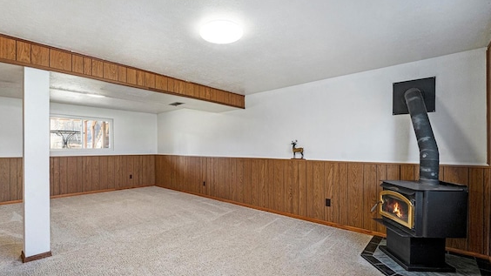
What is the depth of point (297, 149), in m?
4.289
